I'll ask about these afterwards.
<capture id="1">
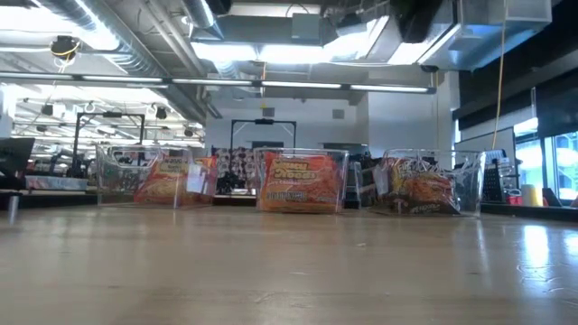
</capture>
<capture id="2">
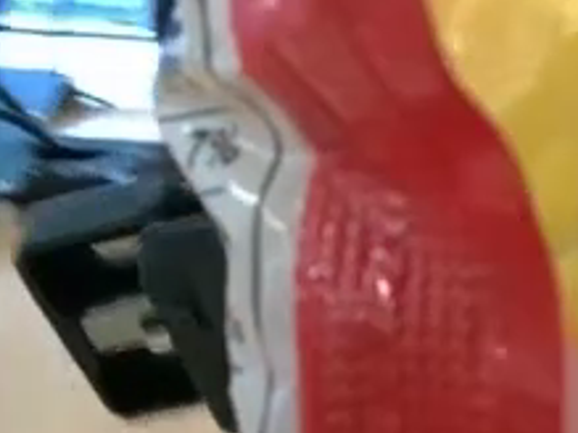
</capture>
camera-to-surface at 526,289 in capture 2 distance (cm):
6.0
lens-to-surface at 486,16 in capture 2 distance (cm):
6.2
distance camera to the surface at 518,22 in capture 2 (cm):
6.2
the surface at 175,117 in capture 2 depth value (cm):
7.0
